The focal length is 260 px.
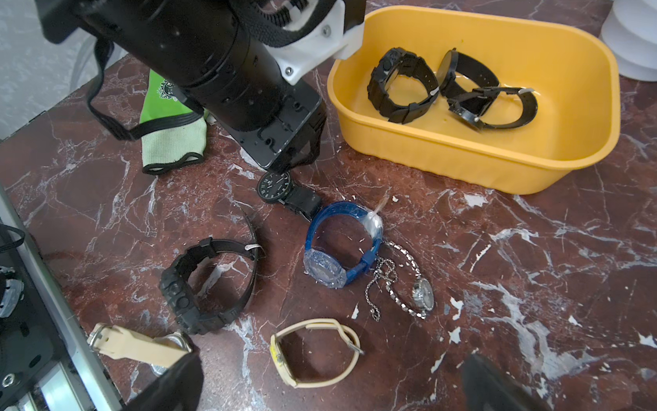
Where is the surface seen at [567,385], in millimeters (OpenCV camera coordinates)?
(179, 126, 193)

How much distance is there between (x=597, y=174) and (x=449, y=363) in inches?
9.17

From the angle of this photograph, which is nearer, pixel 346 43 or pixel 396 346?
pixel 346 43

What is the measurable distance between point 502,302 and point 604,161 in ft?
0.600

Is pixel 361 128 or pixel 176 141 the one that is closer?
pixel 361 128

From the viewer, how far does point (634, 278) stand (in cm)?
21.9

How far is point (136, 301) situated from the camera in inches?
10.20

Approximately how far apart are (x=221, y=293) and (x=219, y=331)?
0.032 meters

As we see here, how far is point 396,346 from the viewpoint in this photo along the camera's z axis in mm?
218

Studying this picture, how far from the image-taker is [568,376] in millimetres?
196

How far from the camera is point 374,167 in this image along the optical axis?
0.971 feet

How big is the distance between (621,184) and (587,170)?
29mm

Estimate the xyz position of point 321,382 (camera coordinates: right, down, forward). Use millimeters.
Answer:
(-5, 124, 195)

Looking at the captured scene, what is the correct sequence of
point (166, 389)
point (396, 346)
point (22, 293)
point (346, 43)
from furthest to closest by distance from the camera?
point (22, 293) → point (396, 346) → point (346, 43) → point (166, 389)

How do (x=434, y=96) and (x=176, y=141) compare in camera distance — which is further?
(x=176, y=141)

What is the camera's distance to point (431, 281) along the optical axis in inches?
9.33

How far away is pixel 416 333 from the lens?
0.220 meters

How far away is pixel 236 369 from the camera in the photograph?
0.223 meters

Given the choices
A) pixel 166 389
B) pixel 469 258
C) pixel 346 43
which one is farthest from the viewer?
pixel 469 258

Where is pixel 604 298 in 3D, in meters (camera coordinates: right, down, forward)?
(0.229, 0.072, 0.216)

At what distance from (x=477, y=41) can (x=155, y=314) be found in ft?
1.395

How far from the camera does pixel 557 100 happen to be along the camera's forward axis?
0.953 feet

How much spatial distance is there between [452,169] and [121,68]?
50.8 centimetres
